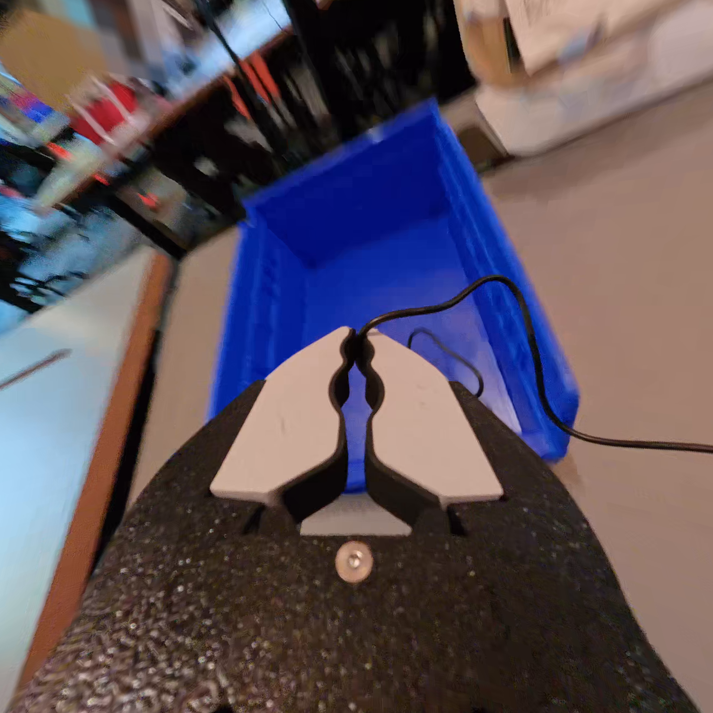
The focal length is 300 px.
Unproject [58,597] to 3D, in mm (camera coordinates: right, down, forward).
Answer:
(-276, 223, 277)

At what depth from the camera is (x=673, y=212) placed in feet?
0.79

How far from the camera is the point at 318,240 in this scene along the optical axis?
36.3 centimetres

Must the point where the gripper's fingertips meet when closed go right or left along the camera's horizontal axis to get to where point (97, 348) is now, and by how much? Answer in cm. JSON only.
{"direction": "left", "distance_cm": 38.5}

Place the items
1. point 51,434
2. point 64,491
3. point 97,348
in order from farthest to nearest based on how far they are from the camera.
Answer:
point 97,348 → point 51,434 → point 64,491

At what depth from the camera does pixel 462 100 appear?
42.5 cm

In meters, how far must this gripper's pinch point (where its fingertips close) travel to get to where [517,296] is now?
0.09

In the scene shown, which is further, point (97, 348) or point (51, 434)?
point (97, 348)

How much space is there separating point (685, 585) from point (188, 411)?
1.440ft

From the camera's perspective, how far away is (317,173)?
0.30 metres

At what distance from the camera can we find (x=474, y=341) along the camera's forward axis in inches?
10.24

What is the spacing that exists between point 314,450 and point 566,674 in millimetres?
53

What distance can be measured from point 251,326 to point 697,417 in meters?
0.32

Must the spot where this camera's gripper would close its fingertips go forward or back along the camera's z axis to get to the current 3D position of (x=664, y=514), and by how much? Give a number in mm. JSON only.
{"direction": "forward", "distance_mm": 27}

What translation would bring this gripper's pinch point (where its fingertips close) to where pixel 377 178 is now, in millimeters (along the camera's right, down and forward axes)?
(22, -173, 165)

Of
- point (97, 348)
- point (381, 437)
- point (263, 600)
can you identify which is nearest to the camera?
point (263, 600)

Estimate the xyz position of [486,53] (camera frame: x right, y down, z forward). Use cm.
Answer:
(9.9, -23.1, 22.8)

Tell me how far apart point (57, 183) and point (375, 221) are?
6.744ft

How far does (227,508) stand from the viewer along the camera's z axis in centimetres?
6.0

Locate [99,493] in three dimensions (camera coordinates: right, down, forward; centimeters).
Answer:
(-28.4, 15.1, 33.1)

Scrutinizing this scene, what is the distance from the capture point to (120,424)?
37.3 centimetres

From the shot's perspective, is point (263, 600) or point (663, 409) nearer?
point (263, 600)

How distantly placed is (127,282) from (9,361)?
1.049ft

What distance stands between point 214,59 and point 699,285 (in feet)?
5.48

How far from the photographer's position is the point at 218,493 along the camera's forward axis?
63 millimetres

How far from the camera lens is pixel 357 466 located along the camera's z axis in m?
0.20

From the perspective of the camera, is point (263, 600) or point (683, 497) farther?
point (683, 497)
